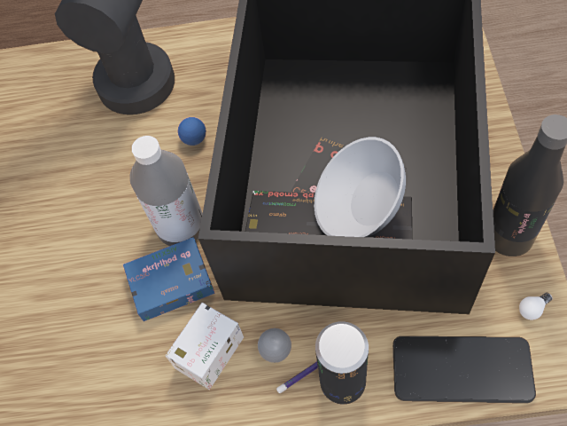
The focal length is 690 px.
If you measured from the camera, how much farther would pixel x=322, y=21 be than the bottle at x=530, y=190 in centimetres? Leave out the unit.
Answer: 23
Of the two, the box at x=167, y=279 and pixel x=301, y=34, which one is farther back?
Answer: pixel x=301, y=34
what is distance of the can at x=342, y=362 to the camera
(Unit: centimetres) Leave out the unit.
Answer: 68
What depth does the camera see pixel x=389, y=280 at in centimetres? Leave out the unit.
Answer: 77
Estimate the camera's range to pixel x=350, y=124. (Unit: centimetres) Leave out the unit.
Answer: 98
I'm wondering how far the box at x=167, y=279 is from the bottle at x=530, y=190. (Unit: centimetres) Leave out the unit.
Answer: 44
what is distance of pixel x=454, y=93 to the camera
(Unit: centimetres) Leave out the unit.
Answer: 99
Camera distance of pixel x=451, y=77 in centimetres? Leave out the unit.
Answer: 100
